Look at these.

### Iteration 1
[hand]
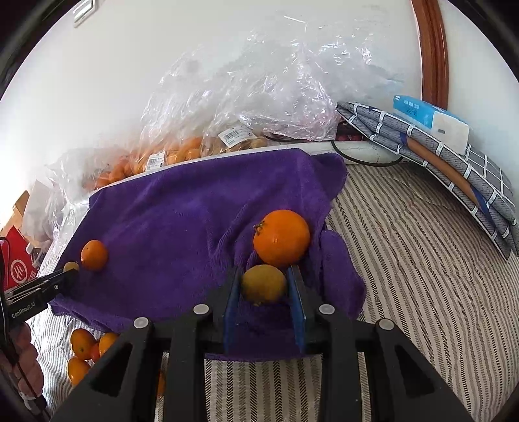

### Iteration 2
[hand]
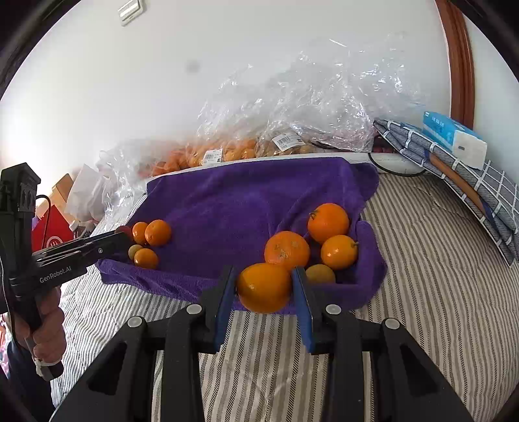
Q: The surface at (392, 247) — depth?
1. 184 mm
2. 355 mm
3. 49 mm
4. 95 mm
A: 1.
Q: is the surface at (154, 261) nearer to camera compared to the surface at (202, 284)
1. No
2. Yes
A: 1.
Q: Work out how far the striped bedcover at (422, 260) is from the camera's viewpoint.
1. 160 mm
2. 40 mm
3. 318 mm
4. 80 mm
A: 1.
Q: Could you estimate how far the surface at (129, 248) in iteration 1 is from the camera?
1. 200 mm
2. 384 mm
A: 1.
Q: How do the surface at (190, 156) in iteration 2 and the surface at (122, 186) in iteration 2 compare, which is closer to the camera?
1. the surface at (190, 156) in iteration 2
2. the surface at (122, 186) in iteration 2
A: 2.
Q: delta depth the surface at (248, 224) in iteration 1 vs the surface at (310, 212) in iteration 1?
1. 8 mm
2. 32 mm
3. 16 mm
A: 2.
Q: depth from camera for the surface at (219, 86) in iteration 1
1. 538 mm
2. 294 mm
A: 2.
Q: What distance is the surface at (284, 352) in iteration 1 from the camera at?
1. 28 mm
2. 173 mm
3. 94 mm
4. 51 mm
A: 3.
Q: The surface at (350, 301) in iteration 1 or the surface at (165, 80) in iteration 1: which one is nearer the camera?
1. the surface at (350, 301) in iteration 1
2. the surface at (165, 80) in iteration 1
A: 1.
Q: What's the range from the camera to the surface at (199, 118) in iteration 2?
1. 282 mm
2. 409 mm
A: 2.
